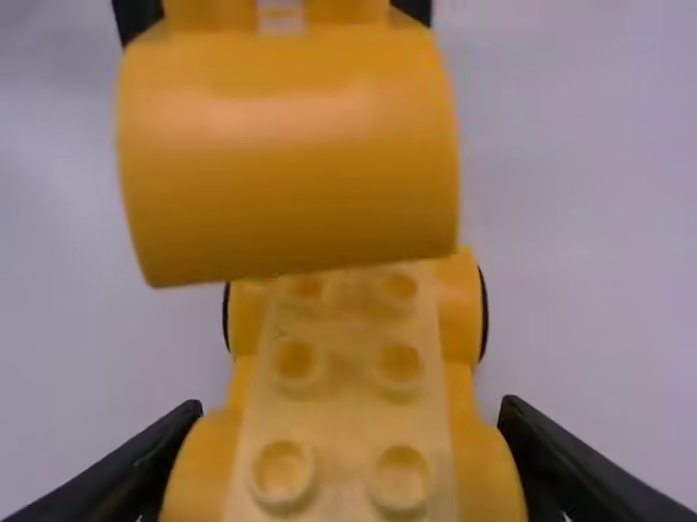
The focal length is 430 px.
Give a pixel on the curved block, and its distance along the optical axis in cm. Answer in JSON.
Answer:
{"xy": [290, 159], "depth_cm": 4.1}

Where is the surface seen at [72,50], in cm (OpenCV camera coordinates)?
(-17.7, -13.8, 27.0)

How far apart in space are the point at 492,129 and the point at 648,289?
9.9cm

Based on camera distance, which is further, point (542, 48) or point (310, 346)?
point (542, 48)

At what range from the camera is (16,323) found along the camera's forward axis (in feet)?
0.416

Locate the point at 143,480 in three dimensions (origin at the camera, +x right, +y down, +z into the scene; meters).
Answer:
(-0.033, 0.034, 0.068)

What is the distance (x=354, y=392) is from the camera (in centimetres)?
7.0

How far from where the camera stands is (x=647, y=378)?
4.21 inches

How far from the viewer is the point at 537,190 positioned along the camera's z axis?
0.166 meters

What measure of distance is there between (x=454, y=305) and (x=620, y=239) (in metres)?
0.092

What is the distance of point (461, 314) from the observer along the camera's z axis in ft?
0.297

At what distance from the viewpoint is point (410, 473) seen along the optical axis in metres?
0.062

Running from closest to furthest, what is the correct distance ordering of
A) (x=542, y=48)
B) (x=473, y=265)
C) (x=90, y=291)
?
1. (x=473, y=265)
2. (x=90, y=291)
3. (x=542, y=48)

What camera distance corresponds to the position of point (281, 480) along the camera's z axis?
62 mm

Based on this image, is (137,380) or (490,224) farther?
(490,224)

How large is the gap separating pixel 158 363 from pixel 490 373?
89 millimetres

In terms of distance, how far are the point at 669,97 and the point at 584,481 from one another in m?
0.233

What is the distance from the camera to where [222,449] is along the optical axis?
67mm
